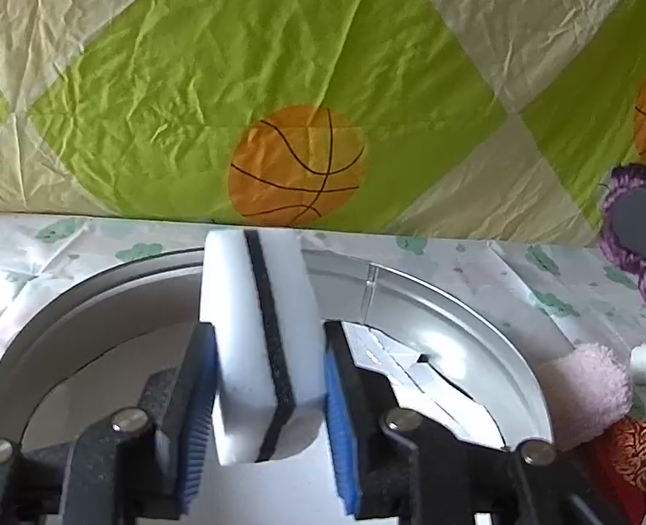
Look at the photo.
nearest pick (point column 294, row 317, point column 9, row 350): point column 294, row 317
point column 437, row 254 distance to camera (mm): 506
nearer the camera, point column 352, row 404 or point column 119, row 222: point column 352, row 404
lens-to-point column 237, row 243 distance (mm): 126
